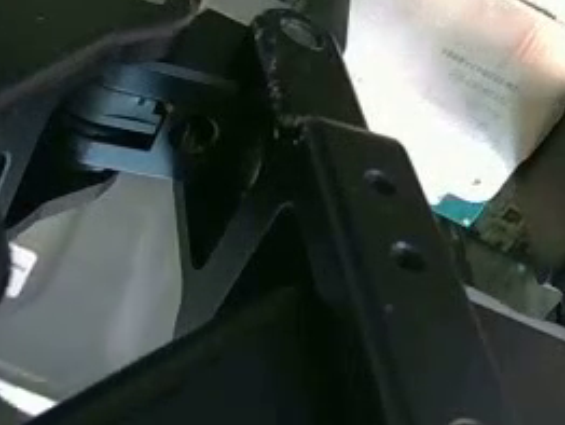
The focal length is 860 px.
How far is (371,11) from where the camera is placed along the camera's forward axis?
0.138m

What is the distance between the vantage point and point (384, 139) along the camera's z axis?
0.318 ft

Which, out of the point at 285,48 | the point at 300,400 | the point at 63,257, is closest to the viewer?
the point at 300,400

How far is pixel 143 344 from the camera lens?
0.780 feet

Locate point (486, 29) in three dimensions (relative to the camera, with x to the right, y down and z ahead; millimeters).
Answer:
(34, -30, 137)

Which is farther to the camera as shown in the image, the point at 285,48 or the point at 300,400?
the point at 285,48

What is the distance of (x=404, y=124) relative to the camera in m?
0.151

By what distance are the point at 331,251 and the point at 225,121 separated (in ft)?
0.120

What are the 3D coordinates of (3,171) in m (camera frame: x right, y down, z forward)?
(-0.029, -0.005, 0.093)

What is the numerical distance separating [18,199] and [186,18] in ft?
0.097

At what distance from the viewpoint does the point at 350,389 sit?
0.239ft

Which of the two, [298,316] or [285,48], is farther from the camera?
[285,48]

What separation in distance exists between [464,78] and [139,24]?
6.4 cm

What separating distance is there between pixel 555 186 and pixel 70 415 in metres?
0.101

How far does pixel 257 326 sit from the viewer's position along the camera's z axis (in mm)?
79

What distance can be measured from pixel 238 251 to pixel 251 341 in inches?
0.94

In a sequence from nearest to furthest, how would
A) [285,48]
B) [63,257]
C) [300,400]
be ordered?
[300,400] → [285,48] → [63,257]

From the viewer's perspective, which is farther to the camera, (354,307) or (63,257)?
(63,257)

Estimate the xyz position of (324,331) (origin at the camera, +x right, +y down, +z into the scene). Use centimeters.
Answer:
(0.4, 1.0, 7.9)

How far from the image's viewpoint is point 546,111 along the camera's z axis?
0.479ft

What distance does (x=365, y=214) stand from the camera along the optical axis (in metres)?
0.084

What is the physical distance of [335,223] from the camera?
0.270 ft
